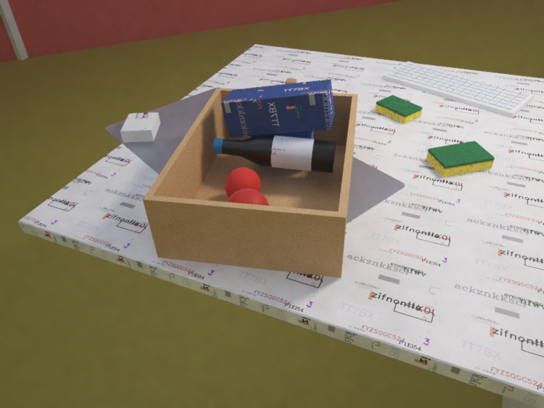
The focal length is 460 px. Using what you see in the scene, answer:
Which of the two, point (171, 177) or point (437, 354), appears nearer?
point (437, 354)

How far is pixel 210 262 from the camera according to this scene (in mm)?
749

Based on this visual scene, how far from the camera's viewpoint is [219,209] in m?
0.68

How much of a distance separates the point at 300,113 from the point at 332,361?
873 mm

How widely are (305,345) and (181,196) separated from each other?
33.20 inches

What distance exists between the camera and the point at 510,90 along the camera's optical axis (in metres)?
1.17

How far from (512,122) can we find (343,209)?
2.140 feet

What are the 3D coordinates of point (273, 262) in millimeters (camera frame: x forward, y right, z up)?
(721, 2, -90)

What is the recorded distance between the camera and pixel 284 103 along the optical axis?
844mm

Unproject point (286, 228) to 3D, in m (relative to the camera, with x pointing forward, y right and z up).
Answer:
(0.674, 0.021, -0.036)

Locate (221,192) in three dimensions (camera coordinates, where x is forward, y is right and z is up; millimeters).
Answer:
(896, -98, 22)

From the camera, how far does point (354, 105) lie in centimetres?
91.1

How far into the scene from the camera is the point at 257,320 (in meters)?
1.55

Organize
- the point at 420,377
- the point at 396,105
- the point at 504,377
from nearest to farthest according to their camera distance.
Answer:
the point at 504,377 < the point at 396,105 < the point at 420,377

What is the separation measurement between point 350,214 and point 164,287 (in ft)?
3.42

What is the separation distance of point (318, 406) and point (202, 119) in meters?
0.88

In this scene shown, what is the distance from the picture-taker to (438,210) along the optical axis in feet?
2.74

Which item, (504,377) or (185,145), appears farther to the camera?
(185,145)

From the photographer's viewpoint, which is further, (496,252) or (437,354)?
(496,252)

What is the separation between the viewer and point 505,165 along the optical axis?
939 millimetres

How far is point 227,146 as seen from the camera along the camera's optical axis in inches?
34.87

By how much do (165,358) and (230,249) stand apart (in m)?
0.88

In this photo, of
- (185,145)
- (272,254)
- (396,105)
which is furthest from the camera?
(396,105)
